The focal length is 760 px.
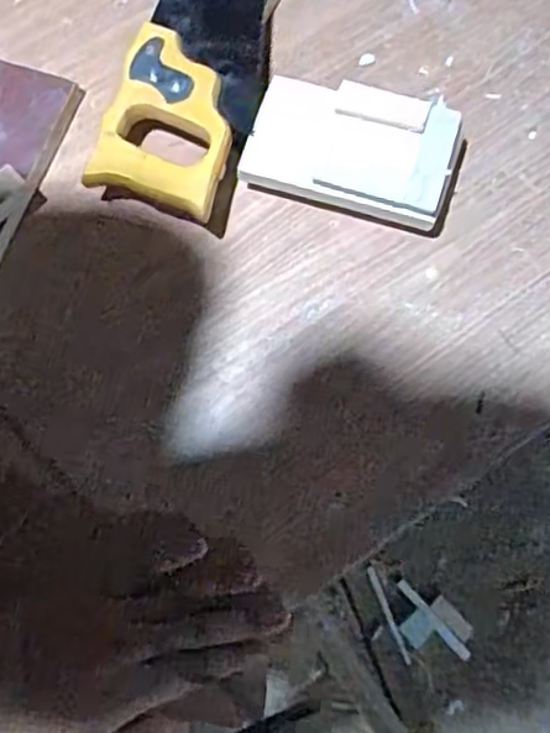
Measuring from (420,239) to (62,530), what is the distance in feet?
1.015

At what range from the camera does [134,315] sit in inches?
21.12

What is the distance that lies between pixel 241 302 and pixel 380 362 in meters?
0.105

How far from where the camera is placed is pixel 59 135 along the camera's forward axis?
54.7 cm

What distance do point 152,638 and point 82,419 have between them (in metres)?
0.151

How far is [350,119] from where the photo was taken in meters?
0.508

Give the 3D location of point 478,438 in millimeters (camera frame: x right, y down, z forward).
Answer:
(134, 46, 499)

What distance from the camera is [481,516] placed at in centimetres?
116.0

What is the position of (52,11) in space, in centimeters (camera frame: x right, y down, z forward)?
(-17.9, -28.6, 59.6)

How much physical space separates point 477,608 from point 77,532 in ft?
2.671

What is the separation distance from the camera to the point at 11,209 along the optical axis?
0.528 m

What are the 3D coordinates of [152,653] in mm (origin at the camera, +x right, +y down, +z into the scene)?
(-69, 162, 460)

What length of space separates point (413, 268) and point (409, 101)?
115 millimetres

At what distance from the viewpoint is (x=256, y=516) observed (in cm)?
50.4

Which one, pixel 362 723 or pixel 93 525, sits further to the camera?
pixel 362 723

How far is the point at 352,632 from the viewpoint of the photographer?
1.168 metres

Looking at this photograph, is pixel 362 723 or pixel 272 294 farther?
pixel 362 723

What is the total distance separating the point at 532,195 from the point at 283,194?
0.181 metres

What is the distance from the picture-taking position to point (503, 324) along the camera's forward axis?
0.517 m

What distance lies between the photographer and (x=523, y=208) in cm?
53.6
